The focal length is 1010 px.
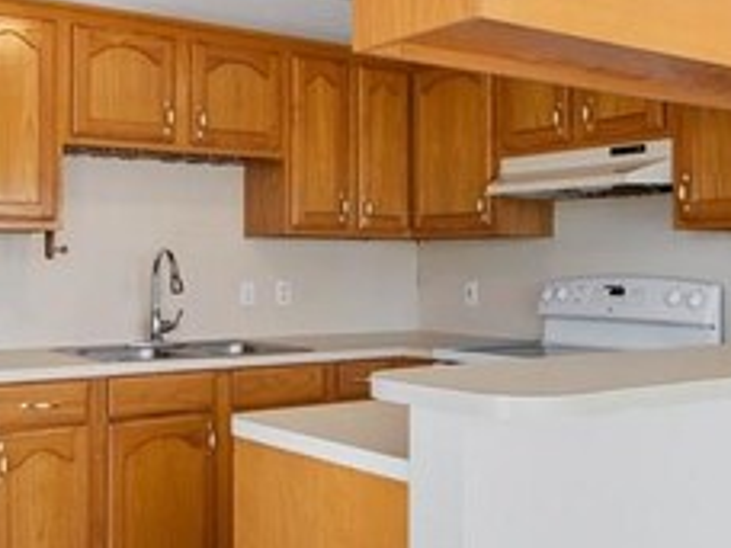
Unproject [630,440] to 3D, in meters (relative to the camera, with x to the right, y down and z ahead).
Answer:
(0.44, 0.28, 1.73)

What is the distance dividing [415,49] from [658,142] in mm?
1887

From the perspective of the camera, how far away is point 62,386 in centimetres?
318

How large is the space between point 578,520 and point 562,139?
234 cm

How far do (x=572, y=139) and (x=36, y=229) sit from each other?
6.32 ft

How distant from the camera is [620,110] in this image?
3.55 m

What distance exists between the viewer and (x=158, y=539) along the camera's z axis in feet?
11.1

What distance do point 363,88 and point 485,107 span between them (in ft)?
1.68

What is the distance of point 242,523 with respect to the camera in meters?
2.07

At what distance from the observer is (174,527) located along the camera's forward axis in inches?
135

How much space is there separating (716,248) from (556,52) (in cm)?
202

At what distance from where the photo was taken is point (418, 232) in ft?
14.4

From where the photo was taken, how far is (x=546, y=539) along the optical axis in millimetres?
1608

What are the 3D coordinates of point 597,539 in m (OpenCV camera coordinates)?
(0.37, 0.43, 1.68)

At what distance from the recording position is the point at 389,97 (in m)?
4.29

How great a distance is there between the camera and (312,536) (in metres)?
1.87

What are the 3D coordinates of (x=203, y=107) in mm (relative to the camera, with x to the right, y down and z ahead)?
(-608, -619, 3729)

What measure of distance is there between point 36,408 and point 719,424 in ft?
6.86
